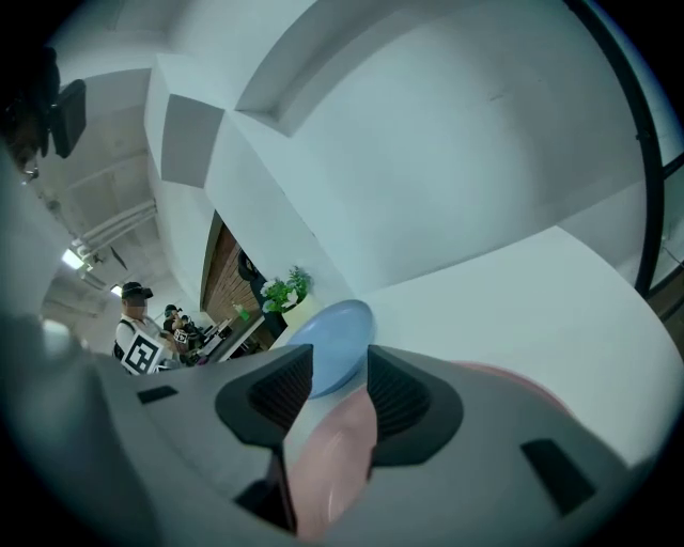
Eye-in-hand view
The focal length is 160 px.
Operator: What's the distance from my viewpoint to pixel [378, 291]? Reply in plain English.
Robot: It's roughly 417 mm from the lens.
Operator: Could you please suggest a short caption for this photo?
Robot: Gripper reaching over tableware
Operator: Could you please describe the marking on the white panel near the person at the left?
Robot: Black-and-white square code pattern
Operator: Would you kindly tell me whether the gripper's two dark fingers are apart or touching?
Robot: Apart
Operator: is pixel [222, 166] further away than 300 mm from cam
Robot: yes
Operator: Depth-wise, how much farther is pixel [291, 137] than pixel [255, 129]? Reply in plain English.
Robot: The gap is 102 mm.
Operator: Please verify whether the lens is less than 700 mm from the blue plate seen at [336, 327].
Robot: yes
